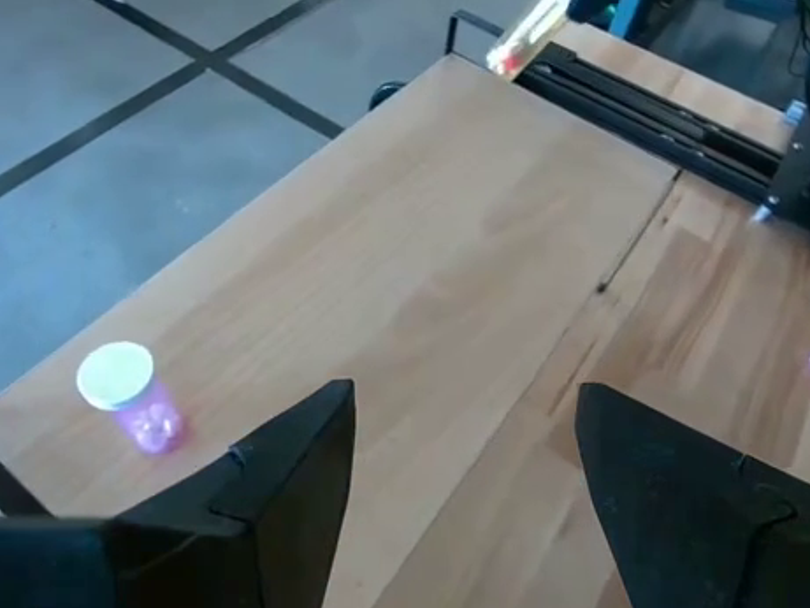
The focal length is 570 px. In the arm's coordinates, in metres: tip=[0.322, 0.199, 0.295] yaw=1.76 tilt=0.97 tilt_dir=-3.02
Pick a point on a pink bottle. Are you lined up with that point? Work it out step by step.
Pink bottle: pixel (123, 390)
Where the gripper would land, going straight down: (417, 574)
Offset right in the image: about -0.114 m
Offset up in the image: about 0.049 m
Image right, in the arm's axes = (cos(yaw), sin(yaw)) = (cos(1.76), sin(1.76)) = (-0.188, 0.982)
Image up, in the arm's axes = (-sin(yaw), cos(yaw)) = (-0.982, -0.188)
Move = offset right * image right + offset up * image up = -0.114 * (-0.188, 0.982) + 0.049 * (-0.982, -0.188) = (-0.027, -0.121) m
New position = tip + move = (0.322, 0.199) + (-0.027, -0.121) = (0.295, 0.078) m
Distance to move = sqrt((-0.027)^2 + (-0.121)^2) = 0.124 m
Lined up (within 0.02 m)? 0.124 >= 0.02, so no
